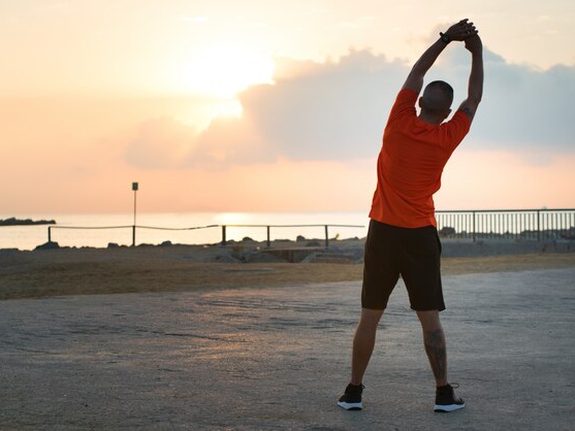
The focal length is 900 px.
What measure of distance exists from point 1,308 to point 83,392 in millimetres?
6325

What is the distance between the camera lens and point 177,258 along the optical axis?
90.5ft

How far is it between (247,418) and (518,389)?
74.6 inches

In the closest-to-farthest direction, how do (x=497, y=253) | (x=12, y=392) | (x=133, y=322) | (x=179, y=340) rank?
(x=12, y=392)
(x=179, y=340)
(x=133, y=322)
(x=497, y=253)

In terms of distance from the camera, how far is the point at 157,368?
6739 millimetres

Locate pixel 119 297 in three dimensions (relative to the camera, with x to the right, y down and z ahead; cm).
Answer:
(-251, 123, 1349)

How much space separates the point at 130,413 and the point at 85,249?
29037mm

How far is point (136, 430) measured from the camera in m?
4.74

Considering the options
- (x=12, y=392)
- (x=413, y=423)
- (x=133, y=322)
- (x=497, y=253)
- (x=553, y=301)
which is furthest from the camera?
(x=497, y=253)

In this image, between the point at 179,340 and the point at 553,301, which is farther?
the point at 553,301

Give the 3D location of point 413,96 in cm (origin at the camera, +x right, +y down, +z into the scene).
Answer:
(72, -68, 519)

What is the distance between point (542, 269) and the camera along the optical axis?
61.9 feet

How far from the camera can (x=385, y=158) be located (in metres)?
5.23

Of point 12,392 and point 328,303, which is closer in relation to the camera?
point 12,392

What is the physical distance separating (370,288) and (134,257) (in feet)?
74.2

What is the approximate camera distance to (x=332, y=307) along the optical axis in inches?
457

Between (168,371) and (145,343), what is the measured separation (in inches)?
65.0

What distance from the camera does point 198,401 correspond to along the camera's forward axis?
216 inches

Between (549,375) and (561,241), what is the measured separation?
25749 millimetres

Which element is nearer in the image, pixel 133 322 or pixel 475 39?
pixel 475 39

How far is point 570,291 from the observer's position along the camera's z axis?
13606mm

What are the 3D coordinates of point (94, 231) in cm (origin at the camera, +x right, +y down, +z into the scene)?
(-1559, 129, 7296)

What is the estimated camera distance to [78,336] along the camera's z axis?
8744 millimetres
